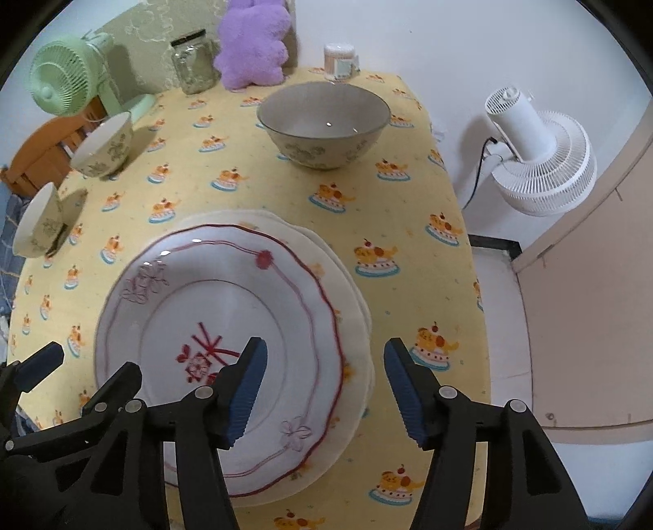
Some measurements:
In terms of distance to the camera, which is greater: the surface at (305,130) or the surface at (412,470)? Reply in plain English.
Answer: Of the surface at (305,130) and the surface at (412,470), the more remote from the camera is the surface at (305,130).
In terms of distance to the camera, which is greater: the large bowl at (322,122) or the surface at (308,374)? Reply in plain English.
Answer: Of the large bowl at (322,122) and the surface at (308,374), the more remote from the camera is the large bowl at (322,122).
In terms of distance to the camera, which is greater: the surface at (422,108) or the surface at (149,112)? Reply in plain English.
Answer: Of the surface at (422,108) and the surface at (149,112), the more remote from the camera is the surface at (422,108).
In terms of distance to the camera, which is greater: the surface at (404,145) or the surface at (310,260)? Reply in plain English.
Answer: Of the surface at (404,145) and the surface at (310,260), the more remote from the camera is the surface at (404,145).
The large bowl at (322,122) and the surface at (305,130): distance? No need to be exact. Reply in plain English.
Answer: The straight-line distance between the large bowl at (322,122) and the surface at (305,130) is 2 cm.
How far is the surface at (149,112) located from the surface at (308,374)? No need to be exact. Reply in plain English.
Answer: From the surface at (149,112) to the surface at (308,374) it is 58 cm.
